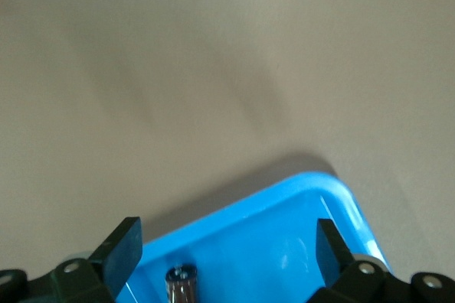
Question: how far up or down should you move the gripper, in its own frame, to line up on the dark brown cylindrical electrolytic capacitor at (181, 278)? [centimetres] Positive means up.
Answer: -8.7

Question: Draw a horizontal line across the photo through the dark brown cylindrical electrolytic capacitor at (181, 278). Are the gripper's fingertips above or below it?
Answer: above

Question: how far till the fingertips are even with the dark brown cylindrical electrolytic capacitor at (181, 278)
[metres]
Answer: 0.095

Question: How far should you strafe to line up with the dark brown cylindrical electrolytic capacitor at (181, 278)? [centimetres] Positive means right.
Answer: -5.0

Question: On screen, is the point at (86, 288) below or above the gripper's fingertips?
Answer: below

